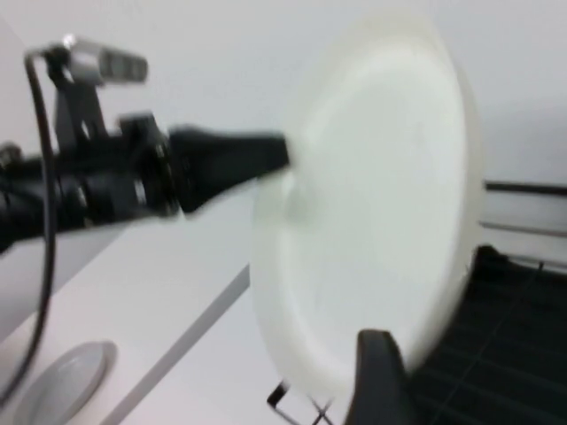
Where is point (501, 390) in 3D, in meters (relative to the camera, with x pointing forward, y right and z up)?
(0.438, 0.184, -0.140)

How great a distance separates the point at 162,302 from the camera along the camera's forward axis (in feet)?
2.655

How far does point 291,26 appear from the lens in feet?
2.212

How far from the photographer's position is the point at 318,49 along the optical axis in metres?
0.669

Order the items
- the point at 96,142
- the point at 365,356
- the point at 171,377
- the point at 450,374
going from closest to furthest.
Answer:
1. the point at 365,356
2. the point at 96,142
3. the point at 450,374
4. the point at 171,377

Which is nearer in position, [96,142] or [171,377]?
[96,142]

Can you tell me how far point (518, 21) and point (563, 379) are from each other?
12.19 inches

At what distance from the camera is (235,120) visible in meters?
0.872

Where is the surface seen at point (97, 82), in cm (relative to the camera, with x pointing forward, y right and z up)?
(31.3, -10.4, 7.9)

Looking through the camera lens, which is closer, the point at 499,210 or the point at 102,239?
the point at 499,210

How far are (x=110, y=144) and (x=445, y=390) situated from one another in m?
0.344

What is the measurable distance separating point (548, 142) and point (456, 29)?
153 millimetres

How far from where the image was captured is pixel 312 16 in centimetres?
64.1

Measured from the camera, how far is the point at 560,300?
0.470 m

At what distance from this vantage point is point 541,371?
17.19 inches

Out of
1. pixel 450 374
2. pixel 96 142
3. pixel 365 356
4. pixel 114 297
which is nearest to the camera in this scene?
pixel 365 356

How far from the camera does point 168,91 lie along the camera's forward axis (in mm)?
916

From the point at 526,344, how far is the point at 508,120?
243 mm

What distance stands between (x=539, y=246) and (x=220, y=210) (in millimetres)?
541

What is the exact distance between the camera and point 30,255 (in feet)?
3.433

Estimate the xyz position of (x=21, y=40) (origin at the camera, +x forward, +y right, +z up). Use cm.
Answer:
(102.7, -48.6, 34.2)

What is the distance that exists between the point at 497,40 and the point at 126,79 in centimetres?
36.3

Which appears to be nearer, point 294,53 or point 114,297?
point 294,53
